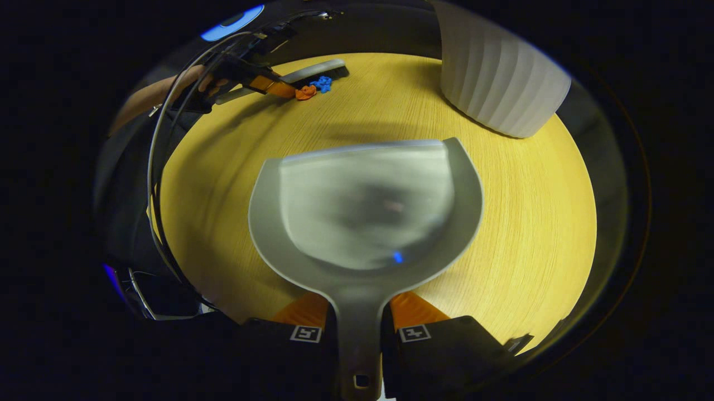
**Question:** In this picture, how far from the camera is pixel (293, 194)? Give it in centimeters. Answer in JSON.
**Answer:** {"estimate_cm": 18.1}

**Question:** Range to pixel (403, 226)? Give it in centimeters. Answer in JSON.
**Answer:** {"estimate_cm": 14.7}

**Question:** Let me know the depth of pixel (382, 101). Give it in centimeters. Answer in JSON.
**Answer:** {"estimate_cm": 22.1}

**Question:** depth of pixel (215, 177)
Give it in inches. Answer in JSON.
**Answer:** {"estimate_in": 9.0}

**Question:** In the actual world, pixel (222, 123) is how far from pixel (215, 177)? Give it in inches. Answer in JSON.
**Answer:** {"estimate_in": 8.4}

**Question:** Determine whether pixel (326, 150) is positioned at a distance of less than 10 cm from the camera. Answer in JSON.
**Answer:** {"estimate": false}

